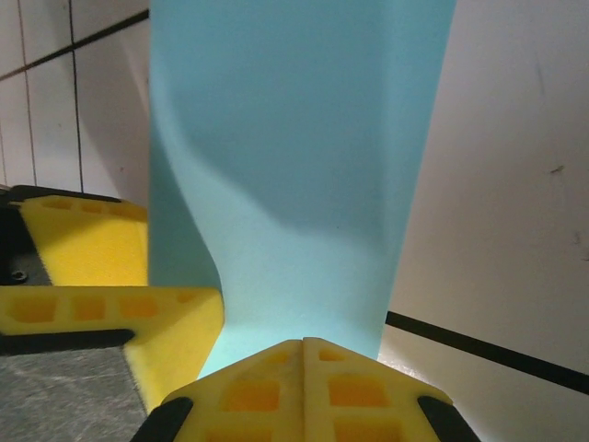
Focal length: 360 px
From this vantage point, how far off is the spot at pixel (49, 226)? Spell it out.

Thirteen centimetres

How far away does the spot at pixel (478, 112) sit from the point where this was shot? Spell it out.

Eight centimetres

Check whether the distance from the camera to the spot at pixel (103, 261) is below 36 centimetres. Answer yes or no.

Yes

